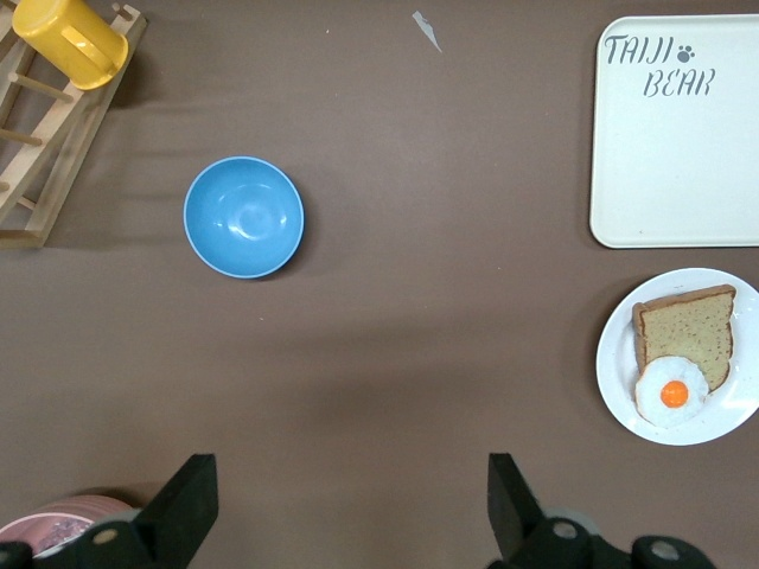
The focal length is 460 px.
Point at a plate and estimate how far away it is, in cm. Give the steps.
Position in the image: (731, 403)
Opposite edges: (677, 270), (677, 445)
Size in the image = 445 − 270 = 175 px
Actual size ≈ 22.0 cm
Distance from the camera = focal length × actual size ÷ size in the image = 460 × 22.0 ÷ 175 = 57.8 cm
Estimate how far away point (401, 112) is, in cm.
54.6
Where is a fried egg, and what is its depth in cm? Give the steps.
Position in the image: (670, 388)
Opposite edges: (637, 406), (702, 374)
Size in the image = √((702 − 637)² + (406 − 374)²) = 72 px
Actual size ≈ 8.4 cm
Distance from the camera = focal length × actual size ÷ size in the image = 460 × 8.4 ÷ 72 = 53.7 cm
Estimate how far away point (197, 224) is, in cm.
52.2
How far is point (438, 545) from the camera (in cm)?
61.2
